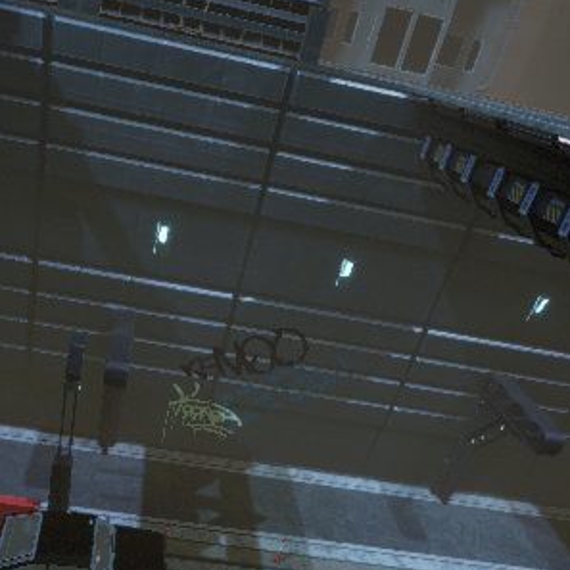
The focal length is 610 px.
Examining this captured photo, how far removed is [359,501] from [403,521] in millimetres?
1527

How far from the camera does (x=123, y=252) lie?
58.3 feet

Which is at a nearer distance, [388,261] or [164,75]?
[164,75]

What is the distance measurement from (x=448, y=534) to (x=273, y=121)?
13.9 meters

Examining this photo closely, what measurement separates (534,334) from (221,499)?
1111cm

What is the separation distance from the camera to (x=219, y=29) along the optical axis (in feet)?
54.8

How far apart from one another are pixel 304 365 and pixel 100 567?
9532 millimetres

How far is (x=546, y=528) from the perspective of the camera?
2216 centimetres

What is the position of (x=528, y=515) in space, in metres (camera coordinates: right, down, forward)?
(8.69, 8.46, 22.67)

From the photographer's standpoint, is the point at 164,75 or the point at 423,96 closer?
the point at 164,75

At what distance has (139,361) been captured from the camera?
18.8m

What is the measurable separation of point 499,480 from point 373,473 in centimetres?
472

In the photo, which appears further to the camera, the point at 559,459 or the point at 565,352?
the point at 559,459

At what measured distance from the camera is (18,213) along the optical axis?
16.9 metres

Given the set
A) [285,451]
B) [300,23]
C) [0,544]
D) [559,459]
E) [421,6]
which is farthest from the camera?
[421,6]

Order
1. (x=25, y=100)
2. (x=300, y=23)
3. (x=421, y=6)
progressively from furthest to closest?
(x=421, y=6)
(x=300, y=23)
(x=25, y=100)

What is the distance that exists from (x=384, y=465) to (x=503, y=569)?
16.2 ft

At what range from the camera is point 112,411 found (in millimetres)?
18429

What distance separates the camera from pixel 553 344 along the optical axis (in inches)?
834

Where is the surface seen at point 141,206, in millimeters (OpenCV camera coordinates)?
(-4071, -2067, 17415)

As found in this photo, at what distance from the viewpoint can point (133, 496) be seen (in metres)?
17.4

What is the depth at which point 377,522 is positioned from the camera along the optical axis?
19.7 m

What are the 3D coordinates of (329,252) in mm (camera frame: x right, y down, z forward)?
(1138, -759, 18826)
